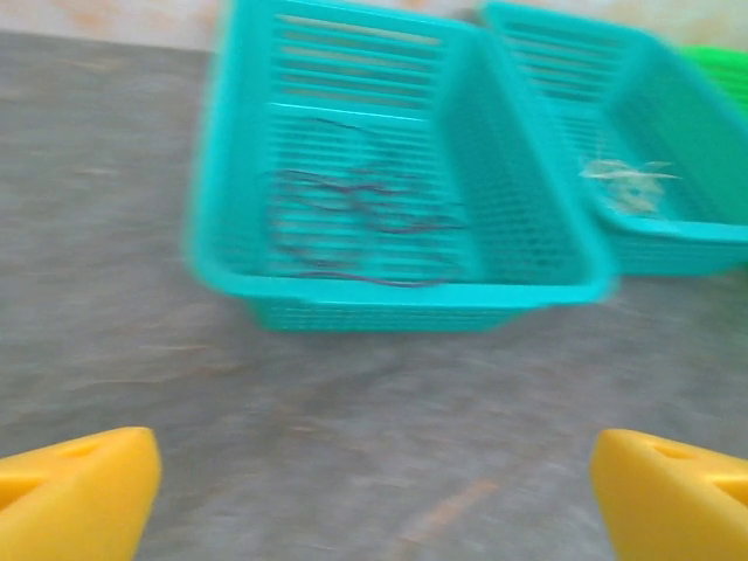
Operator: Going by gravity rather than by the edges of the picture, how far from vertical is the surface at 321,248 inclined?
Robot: About 90°
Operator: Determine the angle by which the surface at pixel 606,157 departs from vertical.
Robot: About 86°
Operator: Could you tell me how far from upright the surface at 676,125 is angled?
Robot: About 10°
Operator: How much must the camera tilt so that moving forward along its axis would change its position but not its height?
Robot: About 52°
